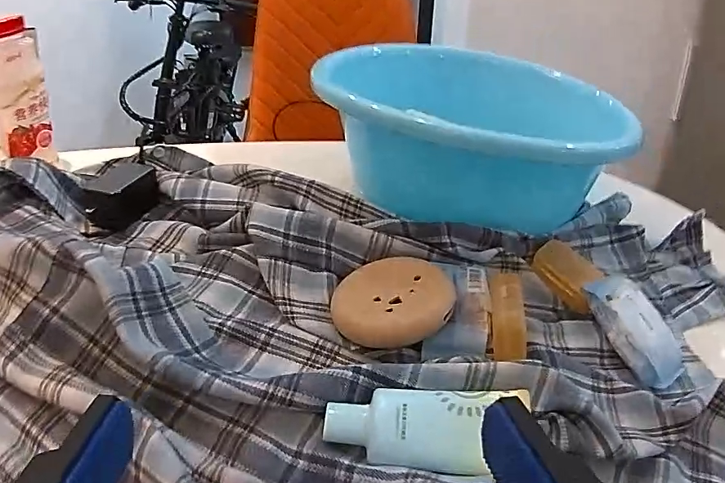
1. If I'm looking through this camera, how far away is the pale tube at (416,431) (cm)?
23.7 centimeters.
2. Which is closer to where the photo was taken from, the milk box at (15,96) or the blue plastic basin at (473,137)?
The blue plastic basin.
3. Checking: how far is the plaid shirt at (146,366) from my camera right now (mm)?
285 millimeters.
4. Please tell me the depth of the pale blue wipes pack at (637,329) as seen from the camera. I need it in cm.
28.6 centimeters.
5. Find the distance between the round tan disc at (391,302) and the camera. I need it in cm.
31.1 centimeters.
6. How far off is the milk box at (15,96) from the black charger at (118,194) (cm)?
16.0 centimeters.
